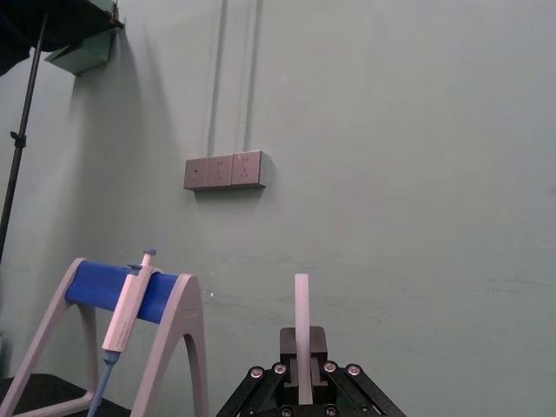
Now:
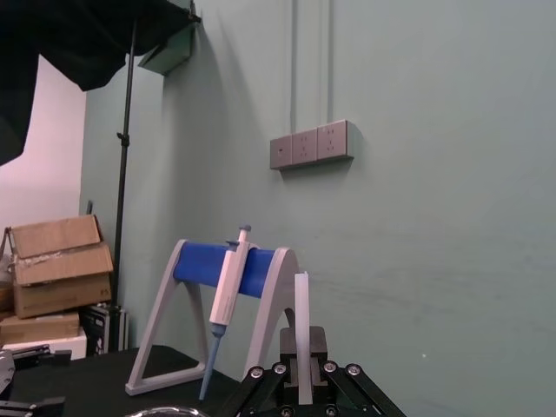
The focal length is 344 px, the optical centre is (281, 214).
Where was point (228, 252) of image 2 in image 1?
[130, 276]
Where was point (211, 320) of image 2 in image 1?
[104, 346]
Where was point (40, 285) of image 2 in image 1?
out of view
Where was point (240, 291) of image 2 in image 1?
[138, 316]
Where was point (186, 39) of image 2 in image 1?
[105, 42]
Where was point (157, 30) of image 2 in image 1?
[72, 29]
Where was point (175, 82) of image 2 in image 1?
[88, 84]
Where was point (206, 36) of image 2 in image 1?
[128, 44]
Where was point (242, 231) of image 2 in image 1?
[146, 255]
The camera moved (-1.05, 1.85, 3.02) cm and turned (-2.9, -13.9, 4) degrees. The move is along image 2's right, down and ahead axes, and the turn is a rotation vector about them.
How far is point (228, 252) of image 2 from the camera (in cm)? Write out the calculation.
In image 1: (130, 276)
Lens distortion: small
Corrected for the turn = (130, 276) rotated by (2.9, 13.9, -4) degrees = (226, 261)
Shift in y = 261 - 252 = 9 px, too small to triangulate
Depth ~ 49.6 cm
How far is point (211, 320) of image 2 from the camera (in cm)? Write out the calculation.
In image 1: (104, 346)
Lens distortion: small
Corrected for the turn = (104, 346) rotated by (2.9, 13.9, -4) degrees = (209, 324)
Shift in y = 324 - 320 = 4 px, too small to triangulate
Depth ~ 47.5 cm
